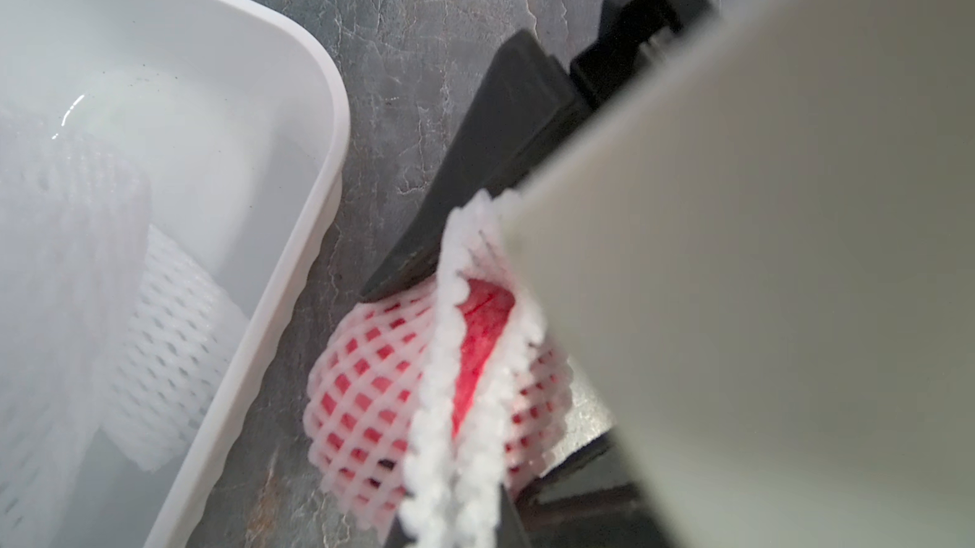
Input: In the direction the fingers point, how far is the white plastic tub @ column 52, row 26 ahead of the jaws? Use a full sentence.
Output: The forward offset of the white plastic tub @ column 52, row 26 from the gripper's fingertips along the gripper's axis is 5.4 inches.
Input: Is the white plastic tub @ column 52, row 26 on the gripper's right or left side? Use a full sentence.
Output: Compared with the jaws, the white plastic tub @ column 52, row 26 is off to the left.
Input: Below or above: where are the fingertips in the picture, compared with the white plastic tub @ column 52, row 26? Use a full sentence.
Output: In the picture, the fingertips are below the white plastic tub @ column 52, row 26.
